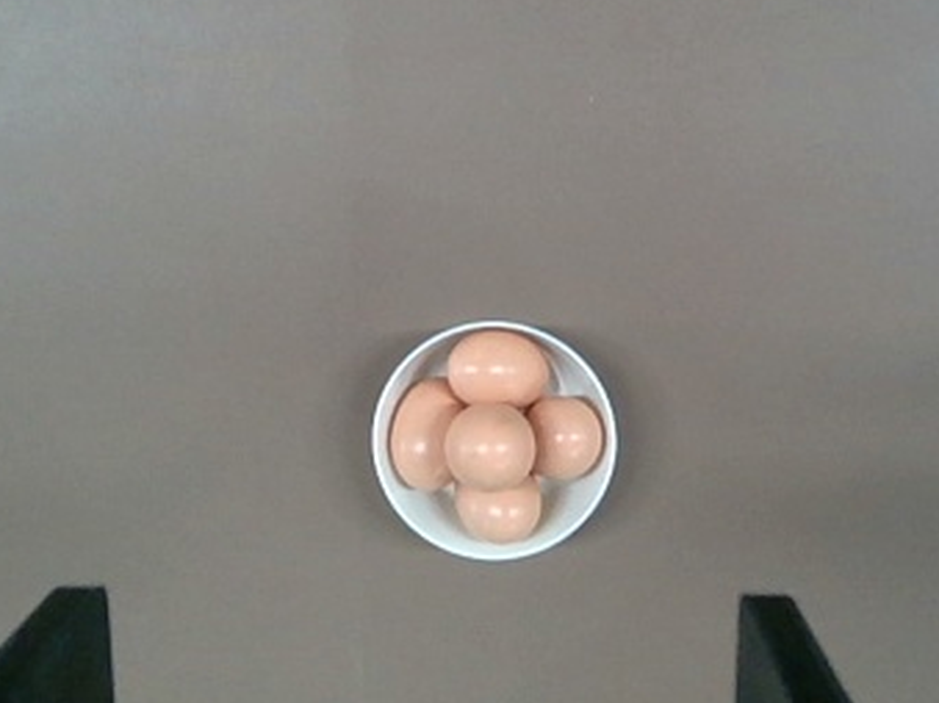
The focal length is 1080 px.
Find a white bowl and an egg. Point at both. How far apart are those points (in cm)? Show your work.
White bowl: at (571, 499), depth ≈ 53.6 cm
Egg: at (491, 444), depth ≈ 50.7 cm
Gap in the image plane ≈ 5.2 cm
Depth gap = 53.6 − 50.7 = 2.9 cm
Distance = √(gap in the image plane² + depth gap²) = √(5.2² + 2.9²) = 6.0 cm
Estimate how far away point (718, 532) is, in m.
0.572
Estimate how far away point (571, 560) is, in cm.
57.5
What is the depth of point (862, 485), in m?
0.567
